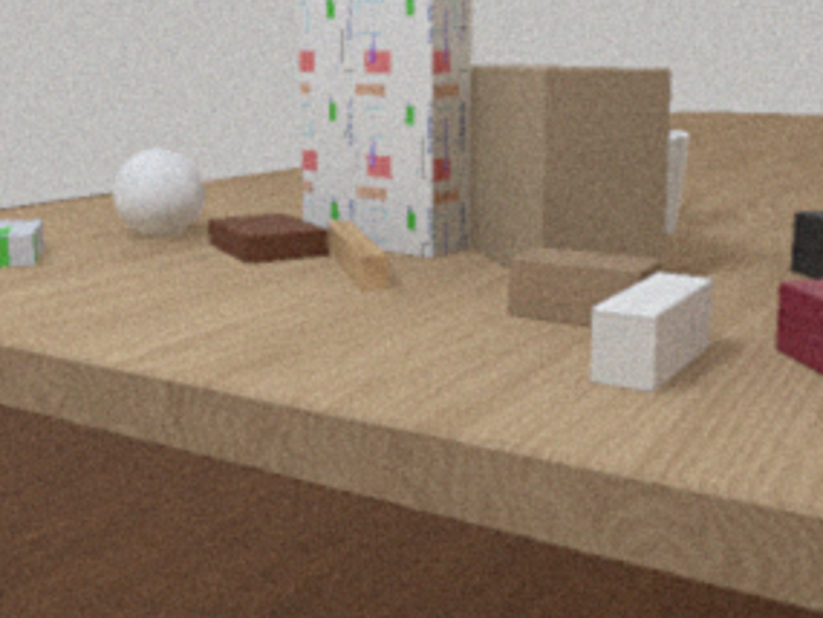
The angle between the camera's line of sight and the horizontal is 14 degrees.
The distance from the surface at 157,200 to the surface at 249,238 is 9.5 centimetres.
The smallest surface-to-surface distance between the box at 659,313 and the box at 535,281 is 1.0 centimetres.
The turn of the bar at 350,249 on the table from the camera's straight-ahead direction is 13 degrees.
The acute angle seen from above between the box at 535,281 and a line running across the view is 32 degrees.
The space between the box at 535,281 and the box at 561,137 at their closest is 2.5 centimetres.
